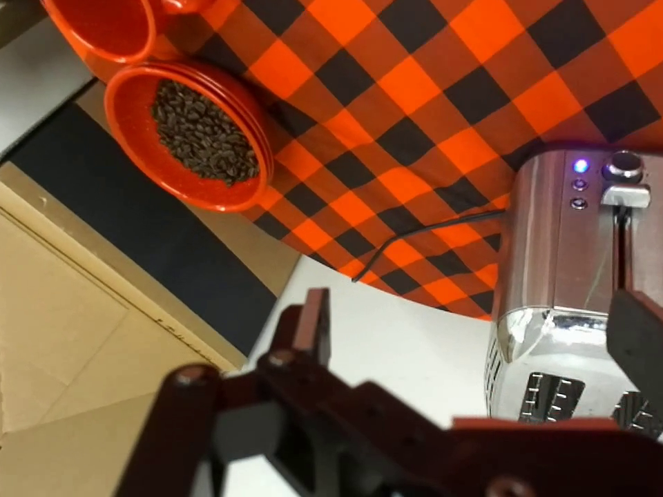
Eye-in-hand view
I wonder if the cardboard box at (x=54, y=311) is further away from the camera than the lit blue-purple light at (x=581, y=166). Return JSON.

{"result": true}

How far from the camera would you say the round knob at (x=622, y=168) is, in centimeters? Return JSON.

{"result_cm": 34.4}

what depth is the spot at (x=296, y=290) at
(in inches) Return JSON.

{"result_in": 42.2}

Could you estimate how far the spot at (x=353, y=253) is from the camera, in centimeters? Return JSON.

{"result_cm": 61.1}

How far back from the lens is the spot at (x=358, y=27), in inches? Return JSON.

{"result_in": 15.3}

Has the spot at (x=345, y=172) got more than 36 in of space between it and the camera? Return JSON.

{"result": false}

